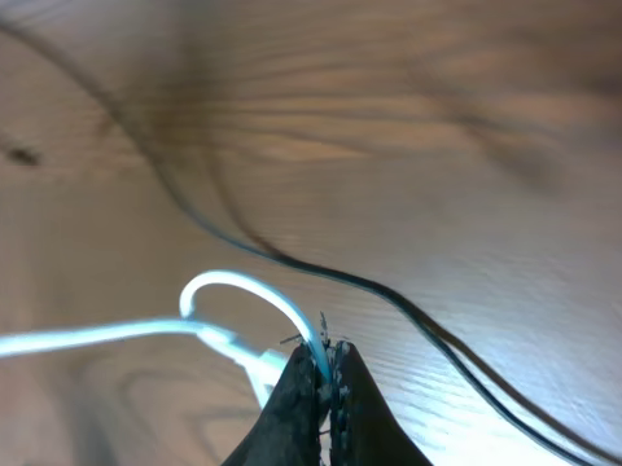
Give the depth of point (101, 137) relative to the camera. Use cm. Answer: 44 centimetres.
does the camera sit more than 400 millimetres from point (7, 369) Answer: Yes.
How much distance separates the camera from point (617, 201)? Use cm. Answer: About 19 centimetres.
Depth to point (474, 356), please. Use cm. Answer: 22 centimetres or so.
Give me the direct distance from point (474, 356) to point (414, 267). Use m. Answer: Estimated: 0.06 metres.
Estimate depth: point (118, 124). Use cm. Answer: I'd estimate 42 centimetres.
